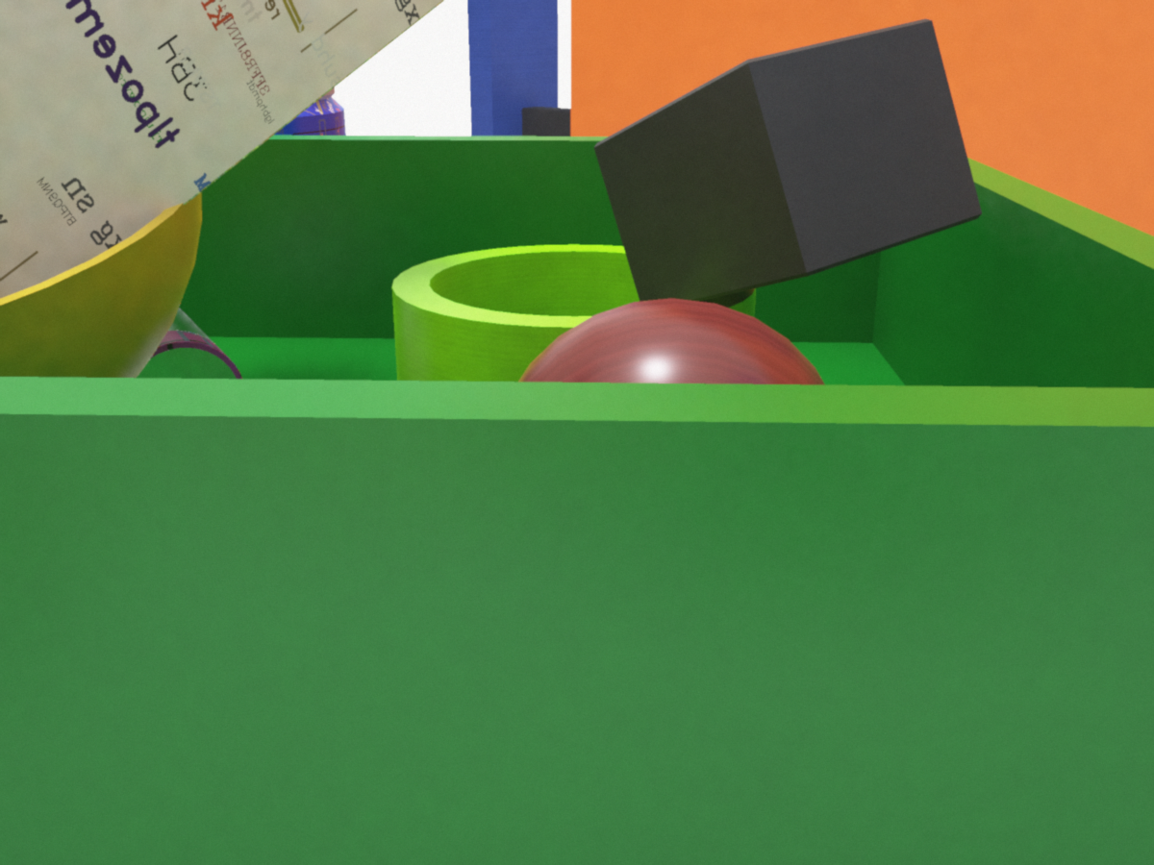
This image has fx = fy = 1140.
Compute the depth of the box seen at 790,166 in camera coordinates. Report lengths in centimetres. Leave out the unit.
22.1
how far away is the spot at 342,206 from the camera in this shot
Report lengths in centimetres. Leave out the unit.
40.6
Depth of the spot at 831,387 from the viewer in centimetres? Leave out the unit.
13.9
